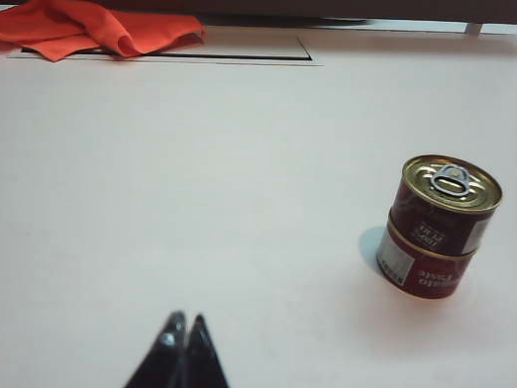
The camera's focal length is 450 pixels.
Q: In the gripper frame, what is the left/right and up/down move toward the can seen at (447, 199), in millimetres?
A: 126 mm right, 64 mm down
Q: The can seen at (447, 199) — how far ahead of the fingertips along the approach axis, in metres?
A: 0.141 m
